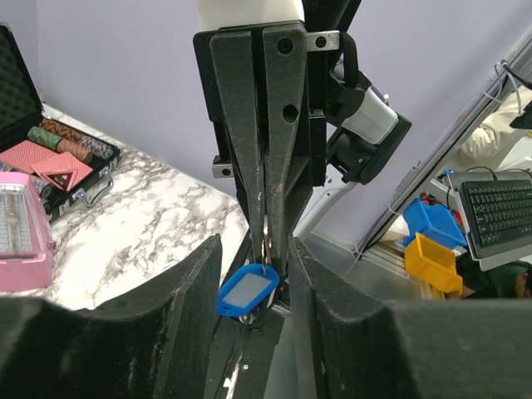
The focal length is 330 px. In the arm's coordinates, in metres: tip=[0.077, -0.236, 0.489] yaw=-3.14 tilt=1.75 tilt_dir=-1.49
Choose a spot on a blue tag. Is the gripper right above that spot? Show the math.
Blue tag: at (248, 287)
Spot straight below the gripper: (240, 269)
Offset right in the picture ≈ 0.006 m
Offset up in the picture ≈ -0.005 m
Picture right, in the arm's axes = (cos(yaw), sin(yaw)) = (cos(-3.14), sin(-3.14)) = (-1.000, -0.002)
Picture up, in the arm's axes = (-sin(yaw), cos(yaw)) = (0.002, -1.000)
Move = offset right × picture right + offset up × picture up = 0.006 × (-1.000, -0.002) + (-0.005) × (0.002, -1.000) = (-0.006, 0.005) m
Goal = tip + move = (0.077, -0.236) + (-0.006, 0.005) = (0.071, -0.231) m
Length of the move = √((-0.006)² + 0.005²) = 0.008 m
Lined up (within 0.02 m)? 0.008 < 0.02, so yes
